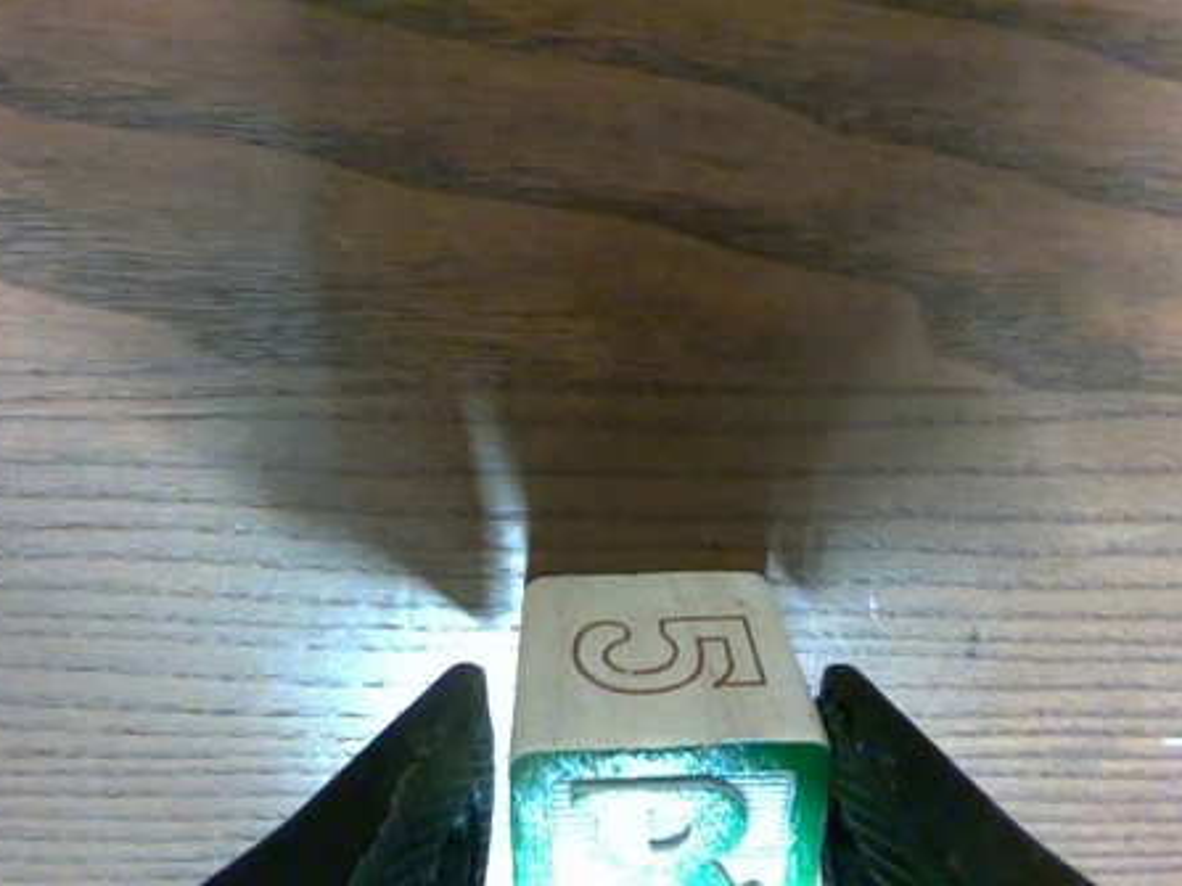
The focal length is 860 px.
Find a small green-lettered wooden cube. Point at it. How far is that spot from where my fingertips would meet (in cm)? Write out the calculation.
Where the fingertips would meet: pixel (634, 715), depth ≈ 9.5 cm
Small green-lettered wooden cube: pixel (670, 770), depth ≈ 7.8 cm
Forward = object depth - fingertip depth = 7.8 - 9.5 = -1.7 cm
Right of the fingertips ≈ 0.3 cm
Down from the fingertips ≈ -0.1 cm
Total distance = √(forward² + right² + down²) = √((-1.7)² + 0.3² + (-0.1)²) = 1.7 cm
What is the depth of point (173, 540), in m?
0.10
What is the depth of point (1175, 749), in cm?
12.3
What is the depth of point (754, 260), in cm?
9.4
